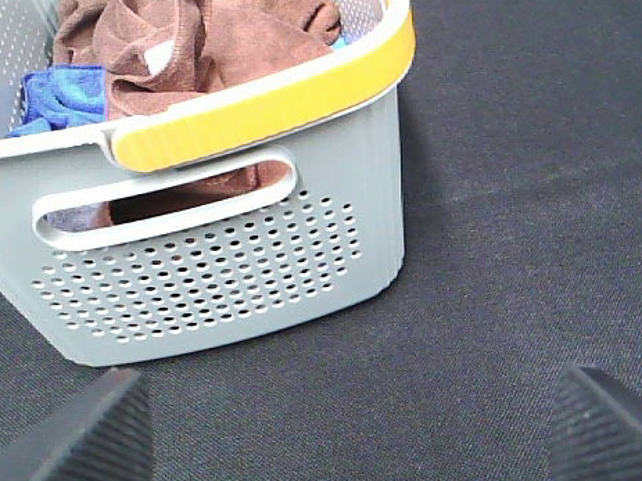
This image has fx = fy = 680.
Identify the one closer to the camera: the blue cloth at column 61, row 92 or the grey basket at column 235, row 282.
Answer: Should be the grey basket.
